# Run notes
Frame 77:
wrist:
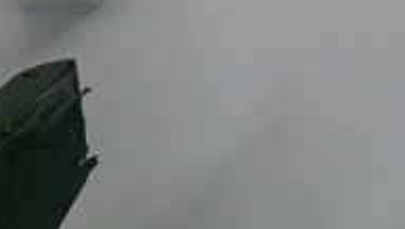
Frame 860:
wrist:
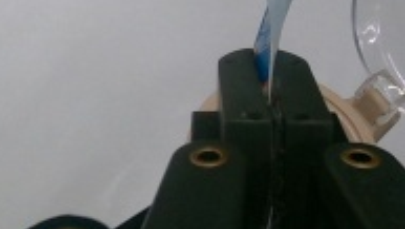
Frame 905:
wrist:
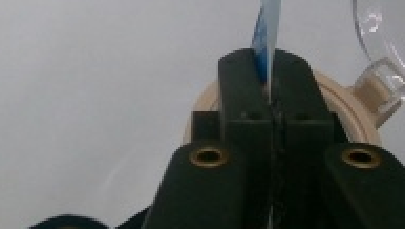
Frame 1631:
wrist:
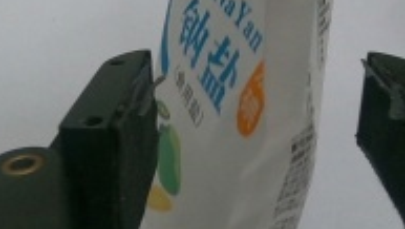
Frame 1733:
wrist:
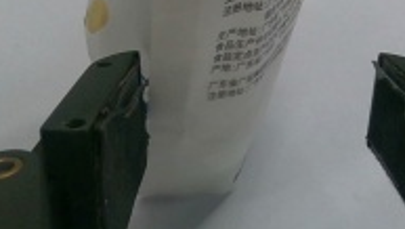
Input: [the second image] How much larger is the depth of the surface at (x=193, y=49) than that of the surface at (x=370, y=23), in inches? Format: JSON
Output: {"result_in": 5.5}
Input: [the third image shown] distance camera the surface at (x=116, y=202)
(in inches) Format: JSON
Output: {"result_in": 10.0}
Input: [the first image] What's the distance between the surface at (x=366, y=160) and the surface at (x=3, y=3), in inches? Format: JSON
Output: {"result_in": 6.4}
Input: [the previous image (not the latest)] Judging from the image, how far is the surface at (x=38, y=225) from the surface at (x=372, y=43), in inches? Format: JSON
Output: {"result_in": 10.3}
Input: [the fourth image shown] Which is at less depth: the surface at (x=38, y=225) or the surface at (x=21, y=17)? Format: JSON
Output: {"result": "surface at (x=38, y=225)"}
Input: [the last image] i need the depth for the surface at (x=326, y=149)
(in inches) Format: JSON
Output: {"result_in": 6.5}
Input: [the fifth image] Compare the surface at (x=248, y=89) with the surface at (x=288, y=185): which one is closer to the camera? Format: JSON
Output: {"result": "surface at (x=248, y=89)"}
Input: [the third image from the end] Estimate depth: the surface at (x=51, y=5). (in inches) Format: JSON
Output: {"result_in": 12.1}
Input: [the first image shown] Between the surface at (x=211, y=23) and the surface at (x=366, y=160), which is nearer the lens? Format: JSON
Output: {"result": "surface at (x=366, y=160)"}
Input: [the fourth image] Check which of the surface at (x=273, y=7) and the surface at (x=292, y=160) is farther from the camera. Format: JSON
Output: {"result": "surface at (x=292, y=160)"}
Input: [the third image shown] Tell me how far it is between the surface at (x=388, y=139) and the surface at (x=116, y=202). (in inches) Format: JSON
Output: {"result_in": 6.9}
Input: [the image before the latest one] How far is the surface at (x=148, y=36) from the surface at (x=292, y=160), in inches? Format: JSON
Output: {"result_in": 6.6}
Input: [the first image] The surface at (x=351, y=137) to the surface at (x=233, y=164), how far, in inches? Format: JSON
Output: {"result_in": 1.9}
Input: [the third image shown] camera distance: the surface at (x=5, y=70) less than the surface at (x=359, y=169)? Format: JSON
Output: {"result": false}
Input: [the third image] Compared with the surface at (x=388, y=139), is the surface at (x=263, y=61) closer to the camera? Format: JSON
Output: {"result": true}
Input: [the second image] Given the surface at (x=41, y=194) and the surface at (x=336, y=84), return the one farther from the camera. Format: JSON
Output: {"result": "surface at (x=336, y=84)"}
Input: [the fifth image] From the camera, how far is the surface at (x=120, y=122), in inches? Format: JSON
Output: {"result_in": 3.4}
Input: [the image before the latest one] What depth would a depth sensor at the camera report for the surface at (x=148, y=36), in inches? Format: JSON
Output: {"result_in": 10.1}
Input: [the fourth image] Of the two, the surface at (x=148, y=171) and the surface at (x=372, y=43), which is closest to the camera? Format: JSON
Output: {"result": "surface at (x=148, y=171)"}
